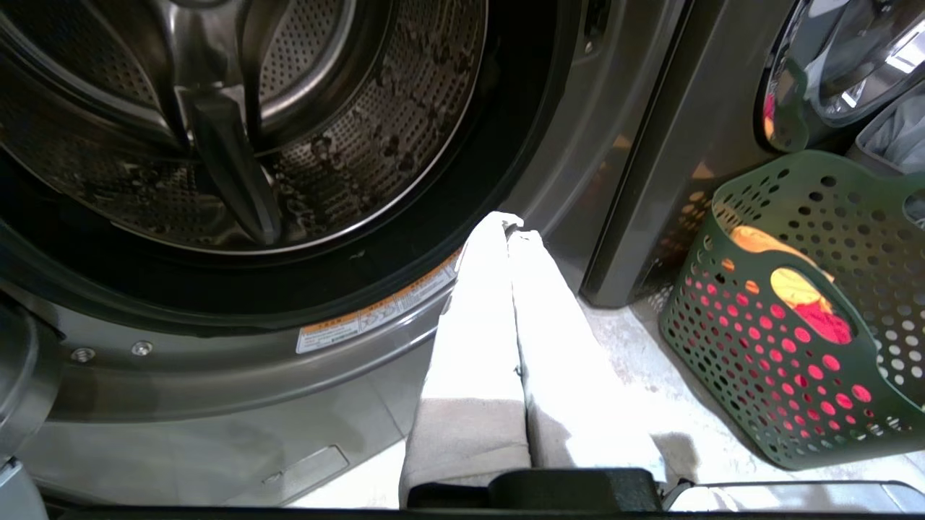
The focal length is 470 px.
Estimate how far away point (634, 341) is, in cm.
83.9
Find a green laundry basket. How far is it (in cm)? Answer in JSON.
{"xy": [824, 398], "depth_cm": 57.0}
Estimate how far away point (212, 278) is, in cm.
40.6
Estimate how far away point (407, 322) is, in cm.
49.8
